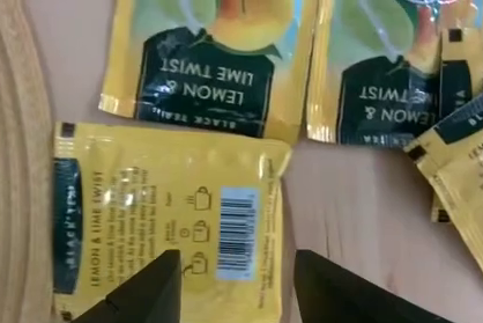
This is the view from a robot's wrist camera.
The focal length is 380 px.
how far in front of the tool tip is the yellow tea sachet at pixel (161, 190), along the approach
2 cm
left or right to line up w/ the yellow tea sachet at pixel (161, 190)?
left
